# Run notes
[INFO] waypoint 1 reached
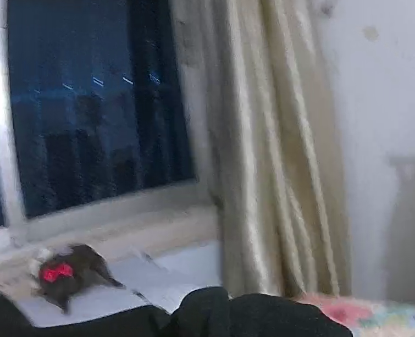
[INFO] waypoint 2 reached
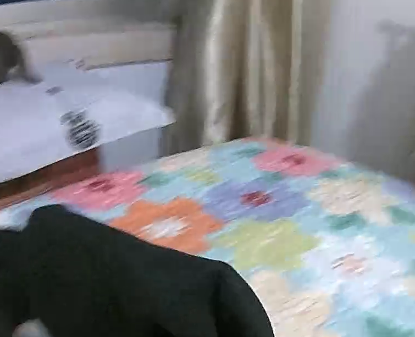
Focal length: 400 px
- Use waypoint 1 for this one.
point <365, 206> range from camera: 1.54 meters.
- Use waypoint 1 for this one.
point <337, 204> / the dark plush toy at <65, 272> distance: 1.04 meters.
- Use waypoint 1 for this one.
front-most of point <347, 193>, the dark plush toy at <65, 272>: The dark plush toy at <65, 272>.
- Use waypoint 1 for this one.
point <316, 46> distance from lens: 1.54 meters.
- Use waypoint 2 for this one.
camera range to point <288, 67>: 1.13 meters.
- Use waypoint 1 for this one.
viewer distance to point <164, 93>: 1.38 meters.
